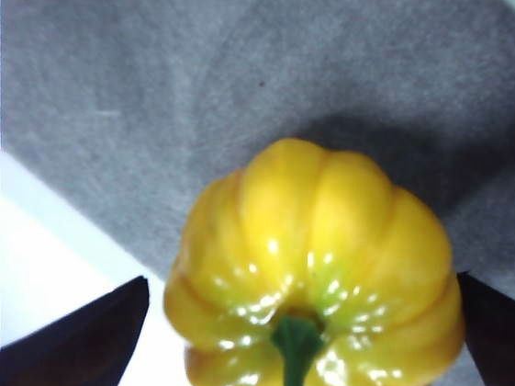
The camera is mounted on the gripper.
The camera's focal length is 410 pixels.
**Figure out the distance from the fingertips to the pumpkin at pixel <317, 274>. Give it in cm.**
My estimate: 3.4 cm.

